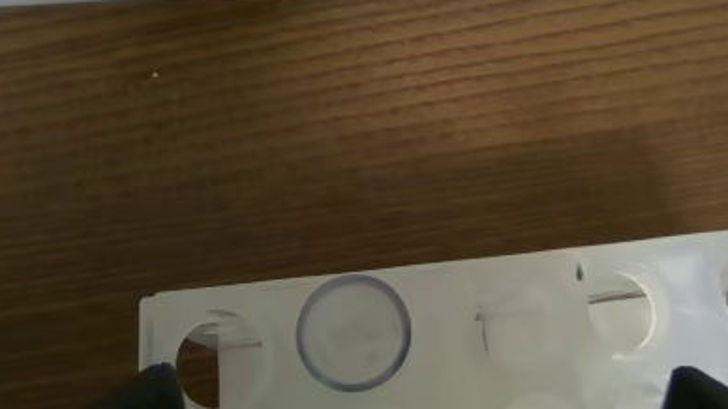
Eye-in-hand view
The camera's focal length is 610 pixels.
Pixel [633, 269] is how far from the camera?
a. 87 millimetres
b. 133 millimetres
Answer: b
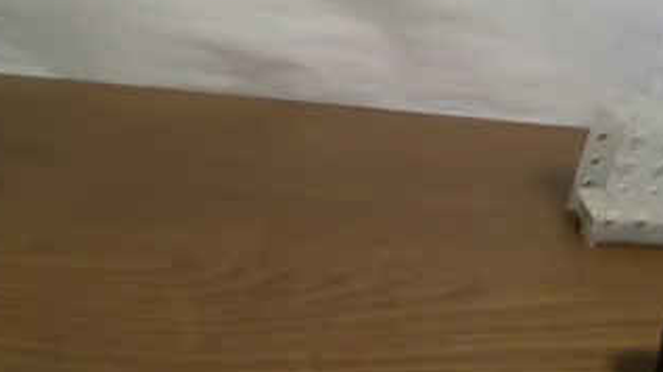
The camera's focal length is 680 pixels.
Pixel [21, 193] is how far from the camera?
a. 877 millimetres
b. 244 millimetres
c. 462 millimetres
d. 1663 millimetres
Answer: c
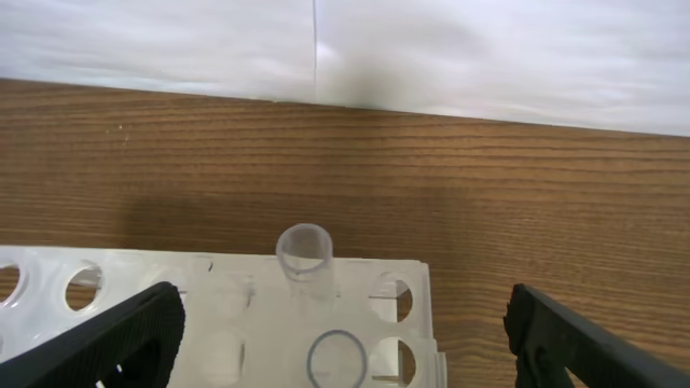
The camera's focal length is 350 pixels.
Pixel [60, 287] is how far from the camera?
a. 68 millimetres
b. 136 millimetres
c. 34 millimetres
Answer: b
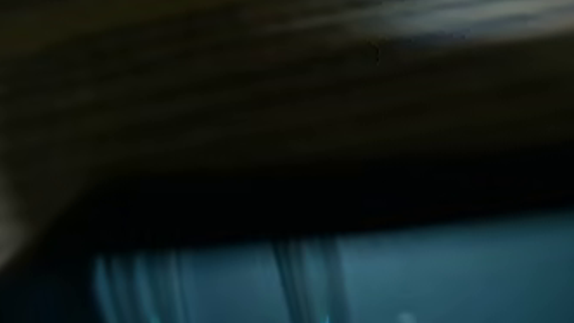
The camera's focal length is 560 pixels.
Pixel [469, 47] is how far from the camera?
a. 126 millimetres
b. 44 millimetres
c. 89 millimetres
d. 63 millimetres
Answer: a
